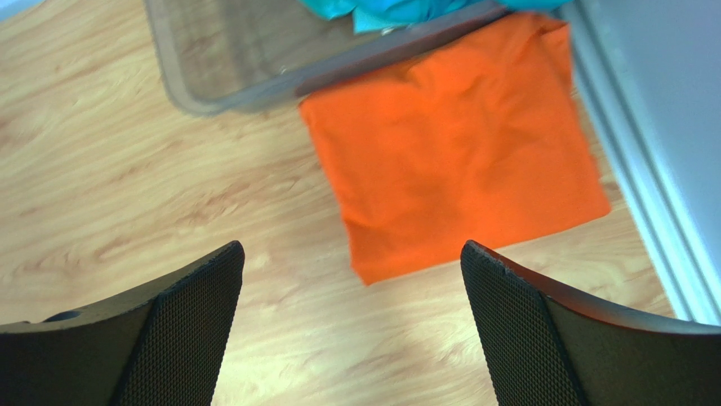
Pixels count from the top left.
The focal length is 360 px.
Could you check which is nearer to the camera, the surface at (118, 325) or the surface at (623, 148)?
It looks like the surface at (118, 325) is nearer.
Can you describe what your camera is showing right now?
My two dark gripper fingers are above a light wood-look surface with an orange cloth on it, next to a grey container holding something bright blue and a pale blue-grey object along the right side.
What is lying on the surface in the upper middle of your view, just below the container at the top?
It is a piece of orange fabric, laid out fairly flat like a folded cloth.
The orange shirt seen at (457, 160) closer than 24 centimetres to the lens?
nope
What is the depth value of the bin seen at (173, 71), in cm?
Depth: 32.2 centimetres.
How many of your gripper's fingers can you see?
I can see two gripper fingers, one at the bottom left and one at the bottom right.
